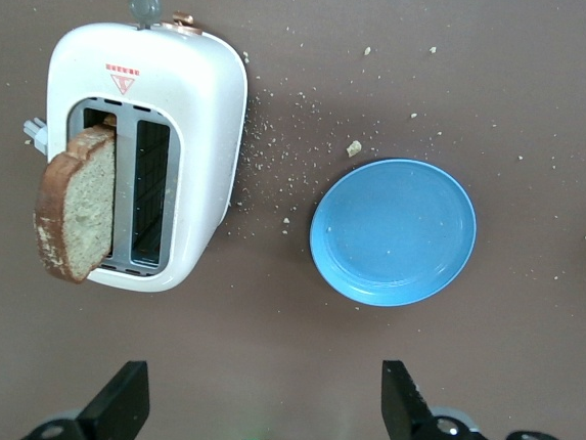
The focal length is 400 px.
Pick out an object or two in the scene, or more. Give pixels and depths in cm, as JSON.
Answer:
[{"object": "white toaster", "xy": [207, 124], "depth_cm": 30.3}]

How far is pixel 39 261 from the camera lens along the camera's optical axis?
21.40 inches

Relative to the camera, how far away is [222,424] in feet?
2.17

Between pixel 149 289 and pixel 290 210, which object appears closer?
pixel 149 289

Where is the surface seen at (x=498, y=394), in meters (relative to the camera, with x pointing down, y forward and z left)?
(0.269, 0.607, -0.316)

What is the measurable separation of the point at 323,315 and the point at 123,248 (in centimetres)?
30.7

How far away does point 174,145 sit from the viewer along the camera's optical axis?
303 millimetres

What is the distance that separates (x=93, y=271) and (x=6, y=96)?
262 millimetres

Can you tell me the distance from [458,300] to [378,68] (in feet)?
1.07

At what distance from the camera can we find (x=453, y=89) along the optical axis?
1.408 feet

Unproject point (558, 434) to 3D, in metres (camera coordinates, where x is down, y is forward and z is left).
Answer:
(0.346, 0.636, -0.429)

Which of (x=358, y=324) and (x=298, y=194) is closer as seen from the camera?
(x=298, y=194)

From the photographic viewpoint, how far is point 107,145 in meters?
0.30

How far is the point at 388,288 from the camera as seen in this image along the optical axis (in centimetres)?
52.5

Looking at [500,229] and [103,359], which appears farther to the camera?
[103,359]

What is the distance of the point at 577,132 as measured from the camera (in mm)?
442

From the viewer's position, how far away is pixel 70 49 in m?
0.28

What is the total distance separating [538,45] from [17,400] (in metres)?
0.90
